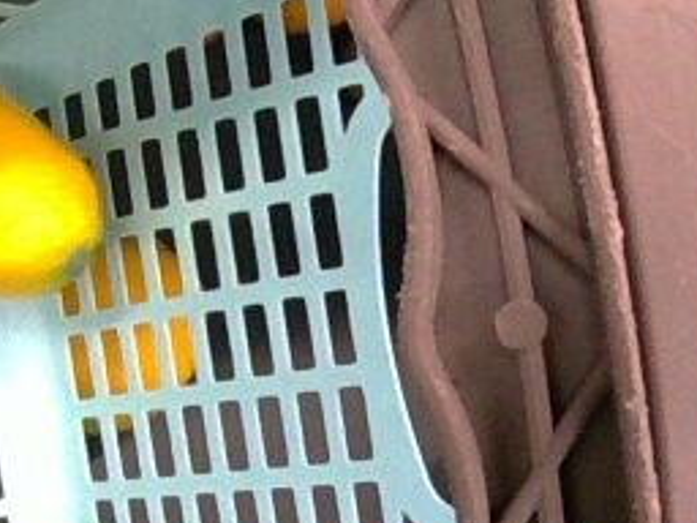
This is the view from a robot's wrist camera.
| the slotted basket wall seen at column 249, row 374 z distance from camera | 12.4 in |
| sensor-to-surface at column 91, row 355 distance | 14.0 in |
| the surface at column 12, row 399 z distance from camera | 14.0 in |
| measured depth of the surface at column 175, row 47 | 12.9 in |
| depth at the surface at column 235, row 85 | 12.5 in |
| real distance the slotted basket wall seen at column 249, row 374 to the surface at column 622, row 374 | 10.1 in |
